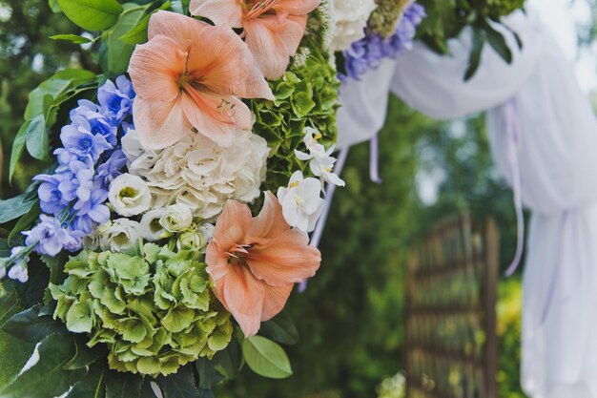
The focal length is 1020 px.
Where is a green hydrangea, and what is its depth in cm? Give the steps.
Location: (143, 308)
Opposite edges: (51, 283), (231, 331)
Size in pixels = sqrt((231 - 51)^2 + (331 - 283)^2) = 186 px
Actual size: about 18.3 cm
Depth = focal length * actual size / size in pixels = 1020 * 18.3 / 186 = 100.4 cm
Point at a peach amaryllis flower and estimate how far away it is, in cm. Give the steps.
Location: (257, 262)
Opposite edges: (252, 335), (267, 192)
Size in pixels = sqrt((267 - 252)^2 + (335 - 192)^2) = 144 px
Actual size: about 15.1 cm
Depth = focal length * actual size / size in pixels = 1020 * 15.1 / 144 = 107.0 cm
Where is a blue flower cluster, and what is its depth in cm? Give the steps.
Location: (83, 171)
Opposite edges: (49, 255), (123, 75)
Size in pixels = sqrt((123 - 49)^2 + (255 - 75)^2) = 195 px
Actual size: about 19.7 cm
Depth = focal length * actual size / size in pixels = 1020 * 19.7 / 195 = 103.0 cm
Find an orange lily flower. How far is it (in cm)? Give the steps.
Location: (192, 81)
Opposite edges: (129, 72), (270, 91)
Size in pixels = sqrt((270 - 129)^2 + (91 - 72)^2) = 142 px
Actual size: about 14.4 cm
Depth = focal length * actual size / size in pixels = 1020 * 14.4 / 142 = 103.4 cm
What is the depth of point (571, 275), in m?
2.03
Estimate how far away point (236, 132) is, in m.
1.08
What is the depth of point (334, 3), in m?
1.22
